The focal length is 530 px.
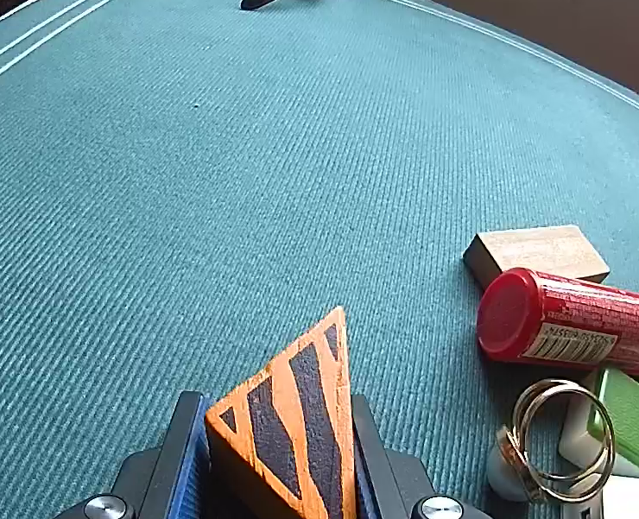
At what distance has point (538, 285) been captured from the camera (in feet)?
0.468

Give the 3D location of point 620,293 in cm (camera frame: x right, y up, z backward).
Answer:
(9.8, -1.0, -15.2)

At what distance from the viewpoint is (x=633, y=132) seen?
0.363m

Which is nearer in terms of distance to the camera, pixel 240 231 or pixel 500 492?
pixel 500 492

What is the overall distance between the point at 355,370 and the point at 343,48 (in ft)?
0.726

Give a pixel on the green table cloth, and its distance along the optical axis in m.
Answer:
[96, 203], 0.168 m

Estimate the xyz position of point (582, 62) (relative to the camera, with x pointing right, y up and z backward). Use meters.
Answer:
(0.340, 0.249, -0.588)

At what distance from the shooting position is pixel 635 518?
11.1 cm

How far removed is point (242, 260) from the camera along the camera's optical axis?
16.7 cm

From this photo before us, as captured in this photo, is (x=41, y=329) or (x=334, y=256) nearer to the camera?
(x=41, y=329)

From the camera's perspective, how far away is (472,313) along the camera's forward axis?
6.95 inches

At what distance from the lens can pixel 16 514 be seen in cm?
9.6

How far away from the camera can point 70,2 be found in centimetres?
28.1

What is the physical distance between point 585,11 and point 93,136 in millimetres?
610

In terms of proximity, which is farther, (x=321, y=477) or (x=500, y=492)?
(x=500, y=492)

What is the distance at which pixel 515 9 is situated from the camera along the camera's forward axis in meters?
0.568

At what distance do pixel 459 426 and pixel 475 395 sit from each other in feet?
0.043

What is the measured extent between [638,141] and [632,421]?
0.302m
